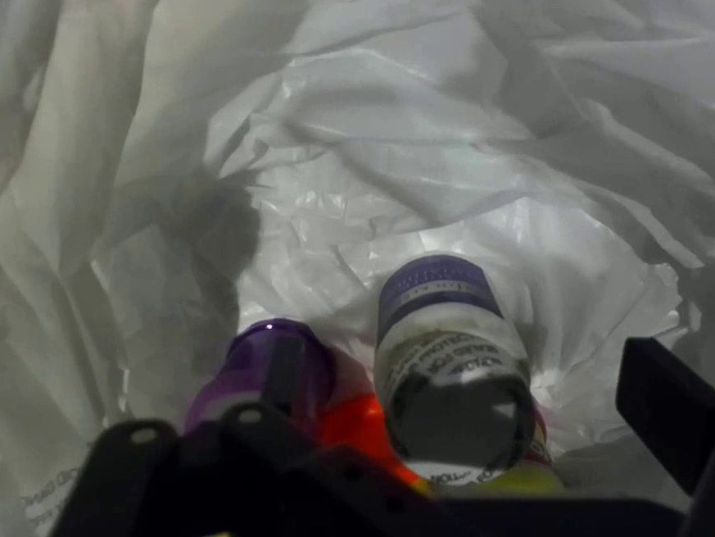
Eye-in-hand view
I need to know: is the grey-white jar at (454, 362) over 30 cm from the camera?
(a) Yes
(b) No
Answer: b
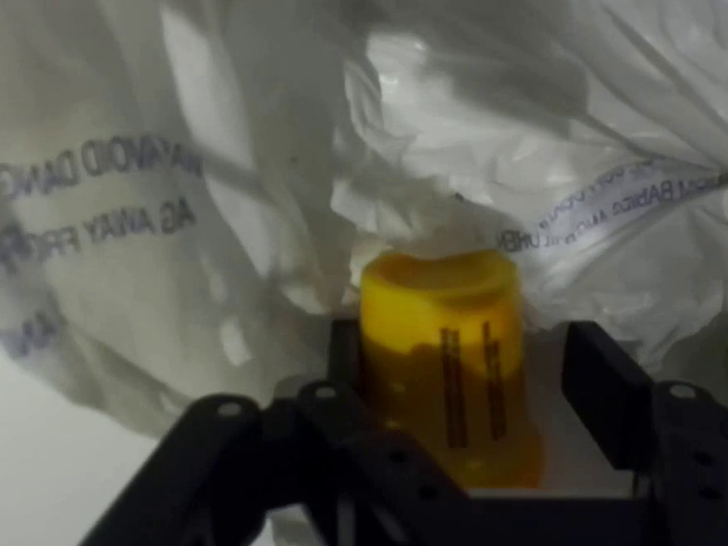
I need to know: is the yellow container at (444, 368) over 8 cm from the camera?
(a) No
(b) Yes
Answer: b
